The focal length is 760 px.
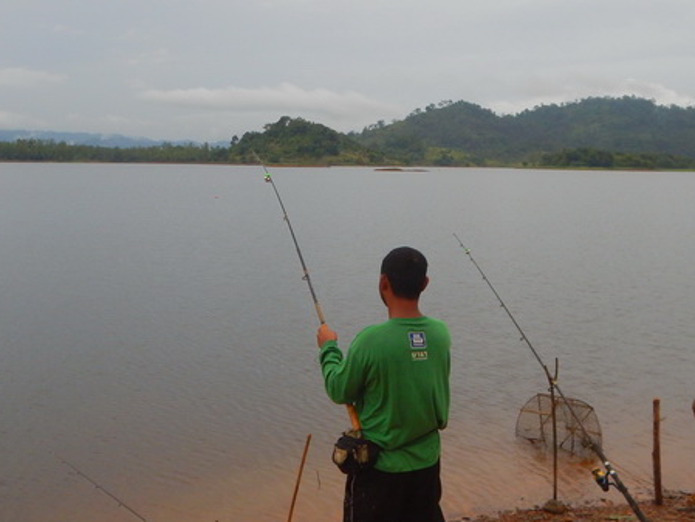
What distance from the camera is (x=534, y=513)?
25.1ft

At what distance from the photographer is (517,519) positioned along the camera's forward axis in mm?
7466

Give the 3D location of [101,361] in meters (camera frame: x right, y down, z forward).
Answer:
(-4.48, 1.82, 14.30)

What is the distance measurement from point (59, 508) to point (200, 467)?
1667 mm

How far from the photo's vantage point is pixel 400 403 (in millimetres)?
3755

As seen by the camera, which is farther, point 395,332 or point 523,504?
point 523,504

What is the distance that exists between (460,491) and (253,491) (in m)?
2.31

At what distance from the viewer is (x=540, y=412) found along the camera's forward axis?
32.4 ft

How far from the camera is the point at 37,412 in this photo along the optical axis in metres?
11.7

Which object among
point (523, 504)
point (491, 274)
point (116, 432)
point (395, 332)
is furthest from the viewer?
point (491, 274)

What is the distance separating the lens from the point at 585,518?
7255mm

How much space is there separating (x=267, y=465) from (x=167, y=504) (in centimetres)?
138

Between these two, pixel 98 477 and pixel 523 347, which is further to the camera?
pixel 523 347

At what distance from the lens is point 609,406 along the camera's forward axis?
1176 centimetres

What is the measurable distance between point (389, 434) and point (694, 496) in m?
5.07

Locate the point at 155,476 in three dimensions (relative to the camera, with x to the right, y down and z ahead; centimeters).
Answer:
(-227, 254, 943)

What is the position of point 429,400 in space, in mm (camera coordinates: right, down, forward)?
(403, 673, 3797)

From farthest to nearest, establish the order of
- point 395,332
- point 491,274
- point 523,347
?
1. point 491,274
2. point 523,347
3. point 395,332

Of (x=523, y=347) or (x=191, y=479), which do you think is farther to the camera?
(x=523, y=347)

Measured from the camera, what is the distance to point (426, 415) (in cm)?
381

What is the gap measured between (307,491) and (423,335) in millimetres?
5537

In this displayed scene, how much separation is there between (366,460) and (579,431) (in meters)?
5.87

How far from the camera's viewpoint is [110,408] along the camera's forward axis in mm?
11858
